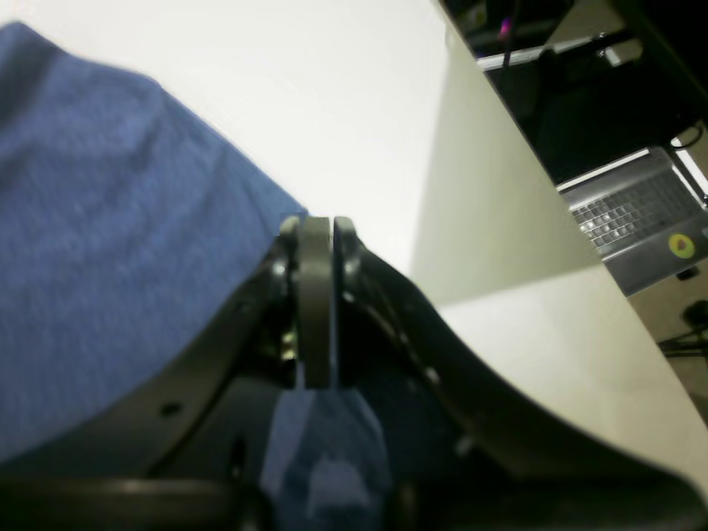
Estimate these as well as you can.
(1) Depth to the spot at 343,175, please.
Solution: approximately 274 mm
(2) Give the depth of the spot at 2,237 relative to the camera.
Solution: approximately 217 mm
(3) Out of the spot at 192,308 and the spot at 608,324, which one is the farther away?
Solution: the spot at 608,324
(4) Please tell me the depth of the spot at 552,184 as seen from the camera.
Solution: approximately 305 mm
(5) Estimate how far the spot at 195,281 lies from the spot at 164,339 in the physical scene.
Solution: approximately 36 mm
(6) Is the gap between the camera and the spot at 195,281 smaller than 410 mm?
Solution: yes
